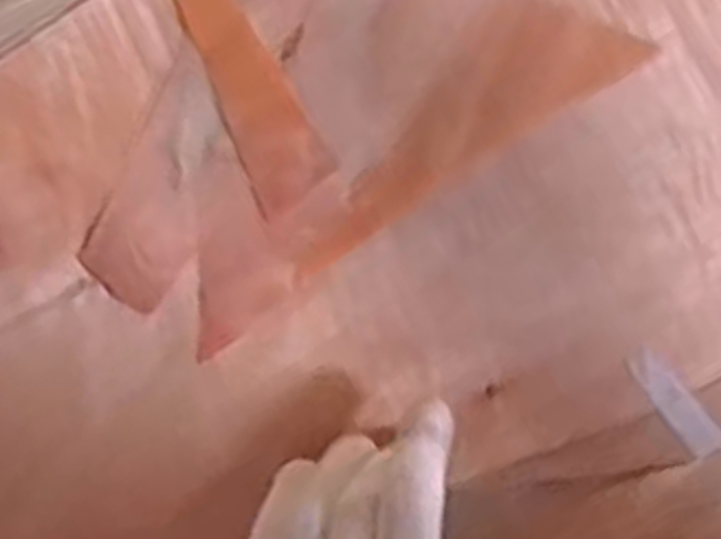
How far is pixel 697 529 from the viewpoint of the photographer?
478 millimetres

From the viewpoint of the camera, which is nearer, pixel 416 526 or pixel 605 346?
pixel 416 526

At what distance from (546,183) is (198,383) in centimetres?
16.2

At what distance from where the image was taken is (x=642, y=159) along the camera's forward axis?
1.690 feet

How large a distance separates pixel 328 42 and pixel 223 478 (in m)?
0.192

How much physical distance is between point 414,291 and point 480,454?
0.069m

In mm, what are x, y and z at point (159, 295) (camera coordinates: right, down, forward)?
(-80, 11, 495)

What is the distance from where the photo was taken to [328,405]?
18.87 inches

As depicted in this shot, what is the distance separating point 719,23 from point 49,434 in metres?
0.331

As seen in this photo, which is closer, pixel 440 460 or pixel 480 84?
pixel 440 460

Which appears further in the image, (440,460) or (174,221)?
(174,221)

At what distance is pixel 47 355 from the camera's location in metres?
0.487

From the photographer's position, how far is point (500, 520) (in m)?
0.472

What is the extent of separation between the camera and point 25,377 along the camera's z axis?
48.4 cm

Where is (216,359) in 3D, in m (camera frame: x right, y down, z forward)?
(-0.056, 0.035, 0.485)

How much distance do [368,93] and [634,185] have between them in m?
0.117

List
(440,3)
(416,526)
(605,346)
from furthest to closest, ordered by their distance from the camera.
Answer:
1. (440,3)
2. (605,346)
3. (416,526)

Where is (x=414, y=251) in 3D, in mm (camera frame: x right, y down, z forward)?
(22, -7, 499)

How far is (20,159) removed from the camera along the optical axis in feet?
1.693

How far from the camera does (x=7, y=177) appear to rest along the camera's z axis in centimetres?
51.3

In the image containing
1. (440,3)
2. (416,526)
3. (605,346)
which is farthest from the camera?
(440,3)

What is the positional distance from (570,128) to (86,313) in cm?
21.2

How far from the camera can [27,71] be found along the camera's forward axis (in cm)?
53.0
